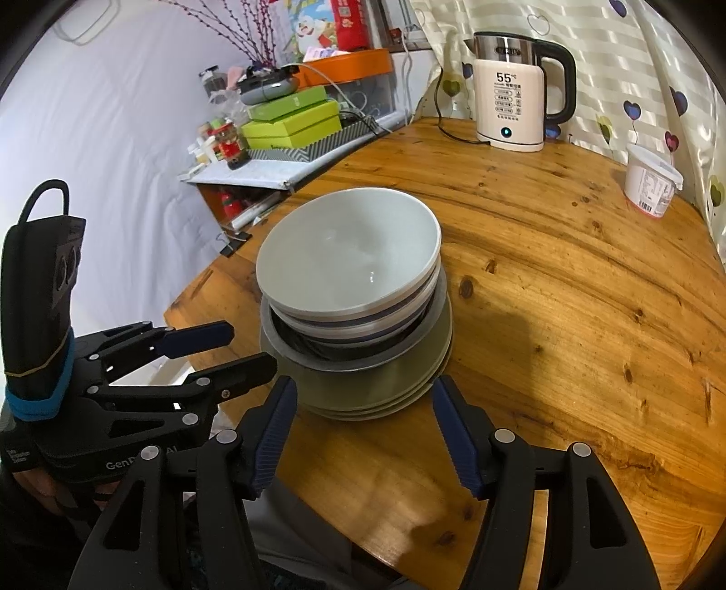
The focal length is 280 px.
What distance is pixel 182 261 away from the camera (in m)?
1.007

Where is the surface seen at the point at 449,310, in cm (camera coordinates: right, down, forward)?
(6.2, 0.1, 19.2)

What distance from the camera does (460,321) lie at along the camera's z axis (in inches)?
8.75

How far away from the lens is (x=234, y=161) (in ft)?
2.104

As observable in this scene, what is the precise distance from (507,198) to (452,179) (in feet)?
0.295

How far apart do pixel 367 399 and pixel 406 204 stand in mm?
127

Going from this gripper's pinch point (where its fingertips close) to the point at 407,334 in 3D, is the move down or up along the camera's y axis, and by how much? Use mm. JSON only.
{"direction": "up", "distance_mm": 21}

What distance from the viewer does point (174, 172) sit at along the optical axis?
809 mm

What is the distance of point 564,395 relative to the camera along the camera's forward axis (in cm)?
16.1

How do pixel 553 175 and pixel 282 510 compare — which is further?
pixel 553 175

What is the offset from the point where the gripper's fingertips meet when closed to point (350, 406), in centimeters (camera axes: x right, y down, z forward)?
(-0.8, 2.4, 3.6)

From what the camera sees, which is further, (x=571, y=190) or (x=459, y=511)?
(x=571, y=190)

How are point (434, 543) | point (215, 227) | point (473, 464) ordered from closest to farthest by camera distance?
point (473, 464) < point (434, 543) < point (215, 227)

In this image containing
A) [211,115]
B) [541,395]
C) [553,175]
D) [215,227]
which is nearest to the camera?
[541,395]

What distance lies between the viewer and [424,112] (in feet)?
1.921

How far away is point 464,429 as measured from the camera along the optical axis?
81 mm

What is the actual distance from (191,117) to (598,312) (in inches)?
50.29

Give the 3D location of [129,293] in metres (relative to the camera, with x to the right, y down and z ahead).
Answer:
(-0.965, -0.062, 0.855)

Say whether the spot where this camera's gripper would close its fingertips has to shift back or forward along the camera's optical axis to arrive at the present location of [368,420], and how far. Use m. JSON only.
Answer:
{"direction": "forward", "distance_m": 0.060}

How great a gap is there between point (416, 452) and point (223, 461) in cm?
14.0

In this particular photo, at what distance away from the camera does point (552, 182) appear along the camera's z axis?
323 mm

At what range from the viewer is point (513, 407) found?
0.169 meters

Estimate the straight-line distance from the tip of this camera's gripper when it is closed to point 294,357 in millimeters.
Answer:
52

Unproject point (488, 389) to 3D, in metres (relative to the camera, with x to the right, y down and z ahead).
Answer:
(0.091, 0.059, 0.182)

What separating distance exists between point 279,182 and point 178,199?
71.0cm

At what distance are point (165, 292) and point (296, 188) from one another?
867mm

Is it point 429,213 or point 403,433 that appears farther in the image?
point 403,433
